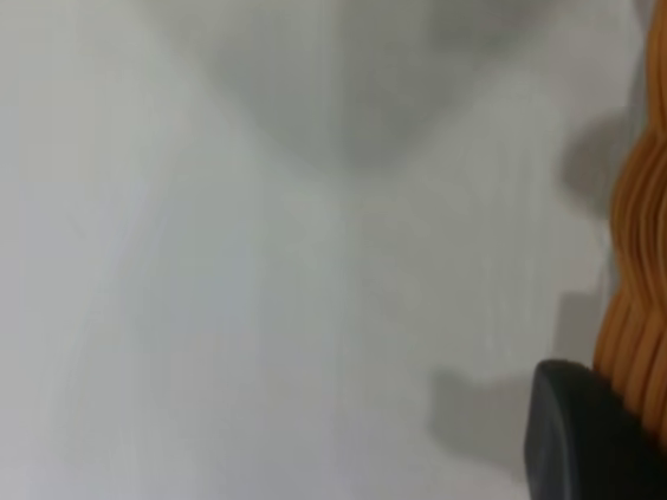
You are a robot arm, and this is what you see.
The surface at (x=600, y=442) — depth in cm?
9.9 centimetres
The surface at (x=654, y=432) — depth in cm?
10.3 centimetres
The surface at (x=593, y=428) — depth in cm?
10.3 centimetres
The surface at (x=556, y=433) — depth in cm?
10.8 centimetres
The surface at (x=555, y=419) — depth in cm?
10.9 centimetres
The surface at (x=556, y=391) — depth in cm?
11.4 centimetres
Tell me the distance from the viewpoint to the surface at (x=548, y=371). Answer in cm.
12.3 centimetres
